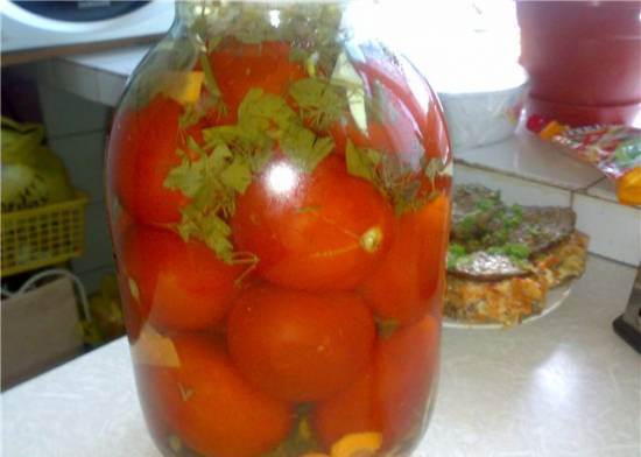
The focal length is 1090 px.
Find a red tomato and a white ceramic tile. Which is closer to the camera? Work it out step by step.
Red tomato: pixel (312, 226), depth ≈ 53.2 cm
White ceramic tile: pixel (532, 162), depth ≈ 89.1 cm
Compare the depths: 53.2 < 89.1
Answer: red tomato
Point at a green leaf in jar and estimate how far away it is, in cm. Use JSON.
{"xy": [352, 88], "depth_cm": 54.9}
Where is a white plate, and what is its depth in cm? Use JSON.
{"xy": [549, 308], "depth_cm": 73.6}
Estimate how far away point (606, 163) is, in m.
0.825
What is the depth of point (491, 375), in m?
0.700
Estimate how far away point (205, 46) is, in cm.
55.3
